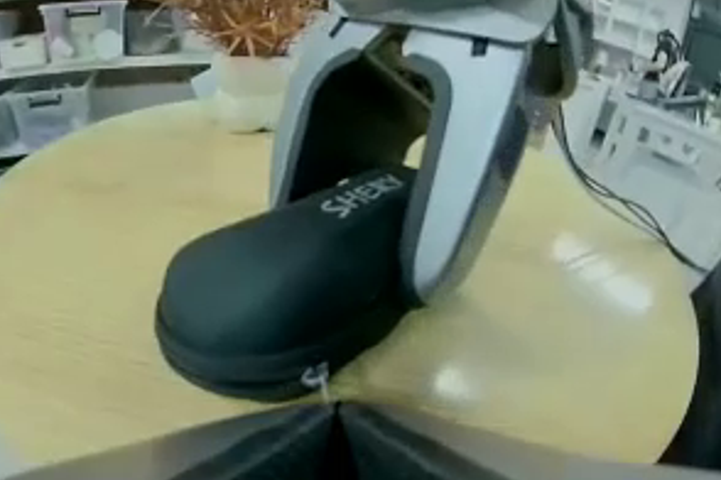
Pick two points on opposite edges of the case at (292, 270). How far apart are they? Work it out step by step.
Actual size ~ 6.2 cm
Edge pixels: (268, 211), (334, 372)
Apparent size = sqrt((334 - 268)**2 + (372 - 211)**2) = 174 px
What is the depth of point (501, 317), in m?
0.17
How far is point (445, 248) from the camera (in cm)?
11.7
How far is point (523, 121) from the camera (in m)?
0.12
